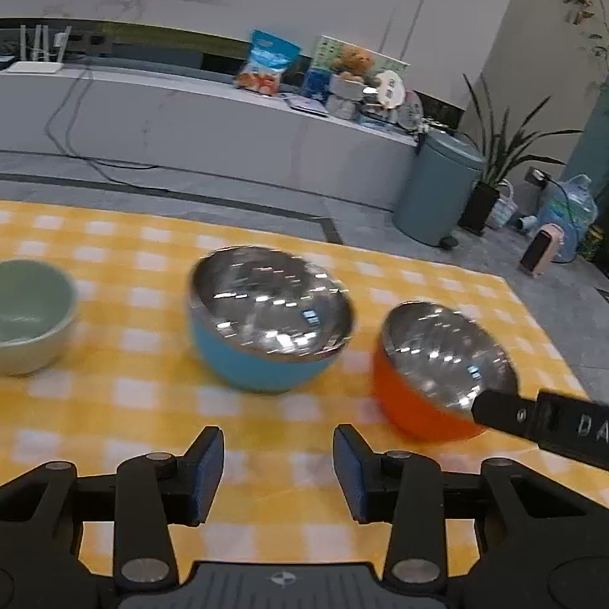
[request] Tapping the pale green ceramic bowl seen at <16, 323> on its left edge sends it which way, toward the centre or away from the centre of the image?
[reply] Toward the centre.
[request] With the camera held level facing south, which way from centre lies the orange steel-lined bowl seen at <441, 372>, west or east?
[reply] West.
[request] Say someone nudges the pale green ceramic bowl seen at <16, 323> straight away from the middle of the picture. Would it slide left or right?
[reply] Left.
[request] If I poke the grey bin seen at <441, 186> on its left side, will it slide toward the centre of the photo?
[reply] No.
